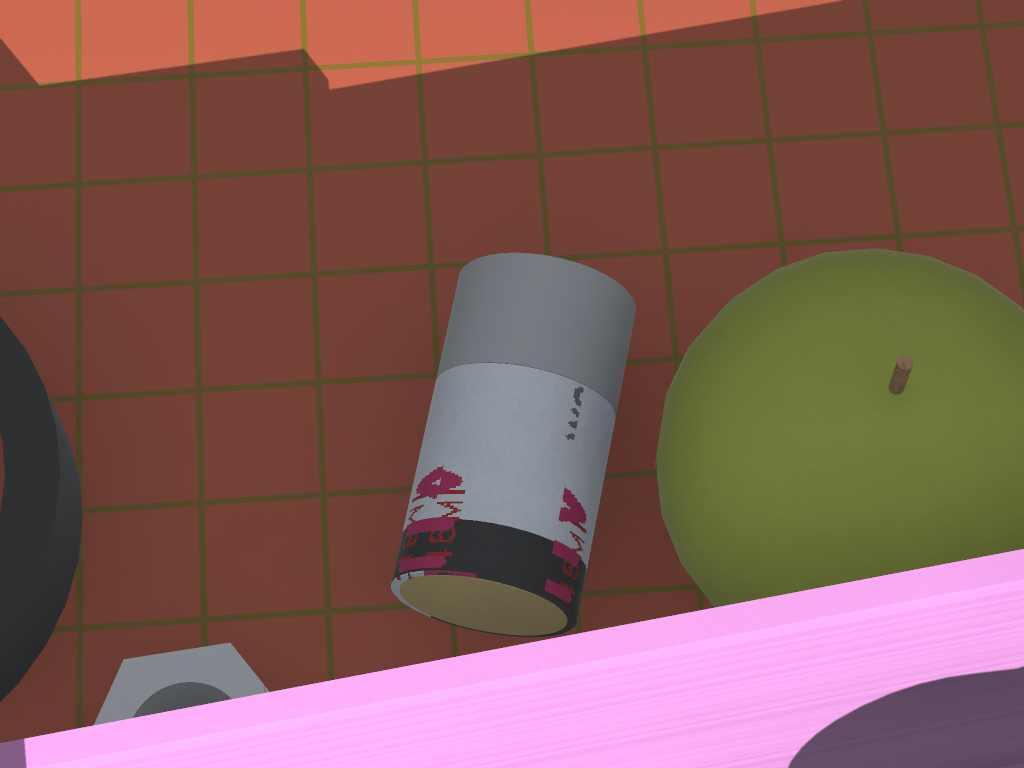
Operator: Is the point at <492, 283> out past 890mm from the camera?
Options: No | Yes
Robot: No
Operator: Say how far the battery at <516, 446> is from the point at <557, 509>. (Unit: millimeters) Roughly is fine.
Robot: 13mm
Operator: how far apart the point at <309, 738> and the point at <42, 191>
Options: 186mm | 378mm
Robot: 186mm
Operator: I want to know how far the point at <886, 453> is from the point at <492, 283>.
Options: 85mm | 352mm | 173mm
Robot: 85mm
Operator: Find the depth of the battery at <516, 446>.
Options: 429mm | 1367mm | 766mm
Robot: 429mm
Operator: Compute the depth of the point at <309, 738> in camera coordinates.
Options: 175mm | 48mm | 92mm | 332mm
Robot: 332mm
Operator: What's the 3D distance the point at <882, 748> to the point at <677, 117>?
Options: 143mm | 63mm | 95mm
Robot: 143mm
